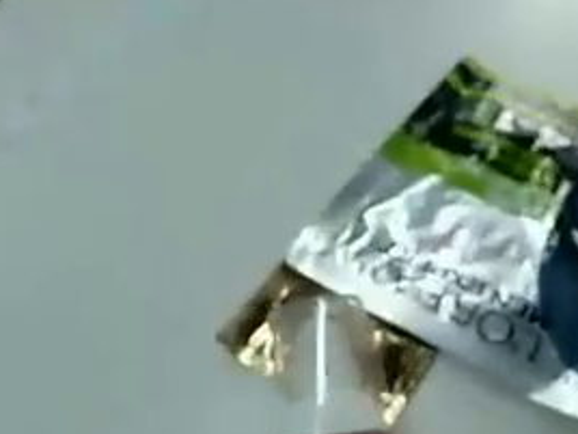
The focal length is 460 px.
Tell me the distance from the viewpoint to the point at (x=529, y=206). Measure in centimetres.
16.2 centimeters
In this picture, how far from the camera is the foil pouch at (x=473, y=251)? Measure in centimetres.
15.4 centimeters
Which is the more distant of the point at (x=380, y=186) and the bench at (x=76, y=221)?
the bench at (x=76, y=221)
Is the point at (x=559, y=350) nearer to the camera than the point at (x=307, y=173), or the other way round?
the point at (x=559, y=350)
